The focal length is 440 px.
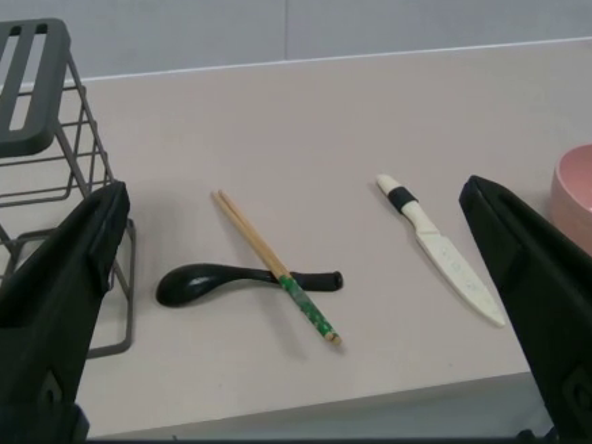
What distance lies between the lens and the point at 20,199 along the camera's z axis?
48.3cm

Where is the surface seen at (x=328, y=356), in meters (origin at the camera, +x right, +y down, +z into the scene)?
(0.025, 0.105, 0.350)

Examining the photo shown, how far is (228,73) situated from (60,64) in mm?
504

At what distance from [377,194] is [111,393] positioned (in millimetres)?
329

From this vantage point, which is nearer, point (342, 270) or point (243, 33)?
point (342, 270)

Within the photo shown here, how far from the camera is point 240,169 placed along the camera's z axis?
53.3 cm

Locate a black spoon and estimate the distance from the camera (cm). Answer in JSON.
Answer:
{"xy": [193, 283], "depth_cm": 37.4}

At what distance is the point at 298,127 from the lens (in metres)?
0.61

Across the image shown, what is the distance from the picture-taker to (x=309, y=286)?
39.3cm

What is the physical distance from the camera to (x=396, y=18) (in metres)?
0.77

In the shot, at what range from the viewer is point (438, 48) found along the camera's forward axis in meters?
0.82

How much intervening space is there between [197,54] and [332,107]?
0.861ft

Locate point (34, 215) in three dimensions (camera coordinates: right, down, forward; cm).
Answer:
(-27.9, -0.6, 45.8)

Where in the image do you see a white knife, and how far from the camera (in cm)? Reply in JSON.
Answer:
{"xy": [438, 247], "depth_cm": 42.8}

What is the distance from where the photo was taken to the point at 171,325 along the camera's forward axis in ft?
1.20

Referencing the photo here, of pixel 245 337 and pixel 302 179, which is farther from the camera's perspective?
pixel 302 179

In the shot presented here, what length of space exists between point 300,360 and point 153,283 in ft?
0.49

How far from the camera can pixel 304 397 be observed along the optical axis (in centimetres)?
32.5

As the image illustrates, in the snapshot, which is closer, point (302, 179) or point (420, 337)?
point (420, 337)
